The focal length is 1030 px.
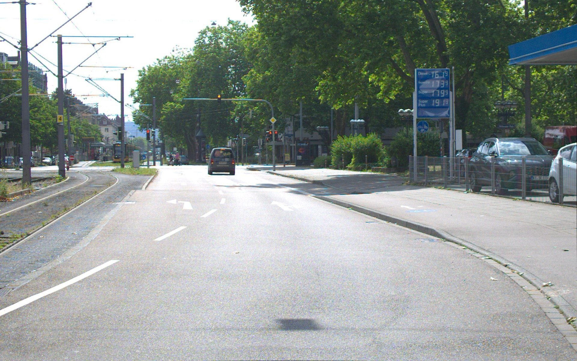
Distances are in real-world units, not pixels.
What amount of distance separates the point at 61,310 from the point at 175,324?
1.35 meters

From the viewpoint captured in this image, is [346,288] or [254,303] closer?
[254,303]

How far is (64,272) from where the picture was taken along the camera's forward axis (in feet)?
41.8

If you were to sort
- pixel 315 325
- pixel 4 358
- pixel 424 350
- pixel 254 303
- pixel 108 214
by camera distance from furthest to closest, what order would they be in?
pixel 108 214, pixel 254 303, pixel 315 325, pixel 424 350, pixel 4 358

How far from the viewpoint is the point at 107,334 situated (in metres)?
8.63

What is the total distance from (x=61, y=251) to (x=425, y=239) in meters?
6.45

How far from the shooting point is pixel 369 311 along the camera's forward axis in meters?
9.92

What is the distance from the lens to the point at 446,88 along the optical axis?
38.8 metres

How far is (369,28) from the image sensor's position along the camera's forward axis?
50.6 meters

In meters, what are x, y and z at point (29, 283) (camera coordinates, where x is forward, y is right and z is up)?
(11.71, -2.93, -1.20)

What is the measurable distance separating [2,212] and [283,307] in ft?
51.2

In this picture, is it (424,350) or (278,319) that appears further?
(278,319)

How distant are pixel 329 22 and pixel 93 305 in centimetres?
4506

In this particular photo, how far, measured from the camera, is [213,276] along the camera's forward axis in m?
12.4

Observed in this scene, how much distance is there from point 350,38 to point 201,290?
44642 millimetres

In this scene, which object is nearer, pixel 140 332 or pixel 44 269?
pixel 140 332

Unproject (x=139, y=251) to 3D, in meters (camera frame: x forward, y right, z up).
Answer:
(15.14, -2.17, -1.09)

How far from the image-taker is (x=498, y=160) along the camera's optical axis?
28399 millimetres

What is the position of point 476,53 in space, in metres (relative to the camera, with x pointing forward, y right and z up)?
(52.33, 9.64, 6.20)

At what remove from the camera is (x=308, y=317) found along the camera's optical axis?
31.6 ft

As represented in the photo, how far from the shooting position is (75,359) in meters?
7.55

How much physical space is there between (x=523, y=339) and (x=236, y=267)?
536 cm

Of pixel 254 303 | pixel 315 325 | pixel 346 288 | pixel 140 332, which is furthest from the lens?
pixel 346 288
